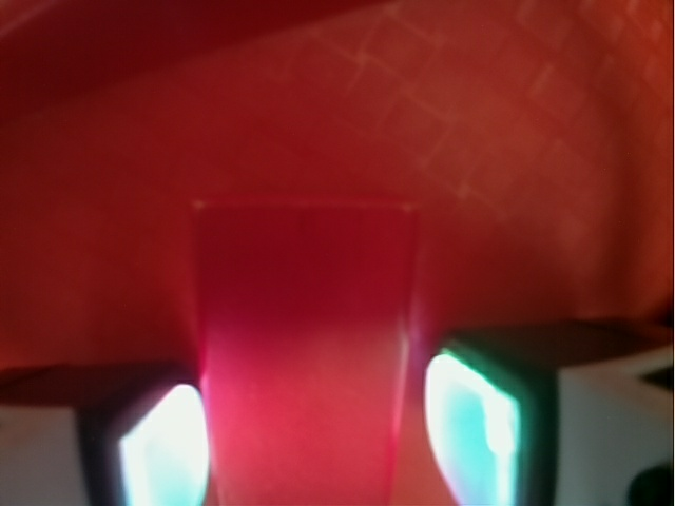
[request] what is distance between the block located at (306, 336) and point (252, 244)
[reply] 21 millimetres
